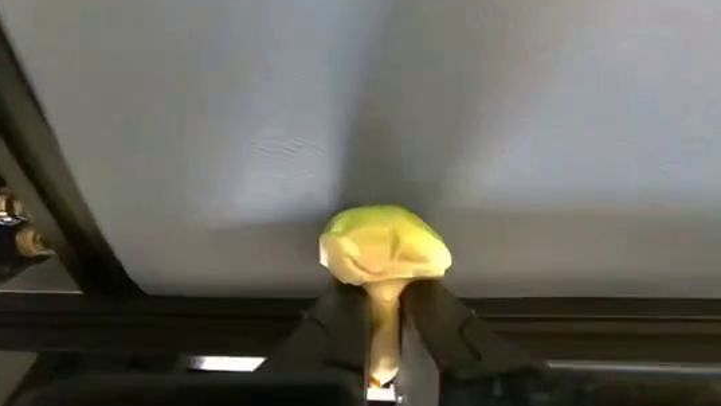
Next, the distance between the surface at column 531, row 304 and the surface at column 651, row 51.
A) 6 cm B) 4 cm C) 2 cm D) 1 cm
A
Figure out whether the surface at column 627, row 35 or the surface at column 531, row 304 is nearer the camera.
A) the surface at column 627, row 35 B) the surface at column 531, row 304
A
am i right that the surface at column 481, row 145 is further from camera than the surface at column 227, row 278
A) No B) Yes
A
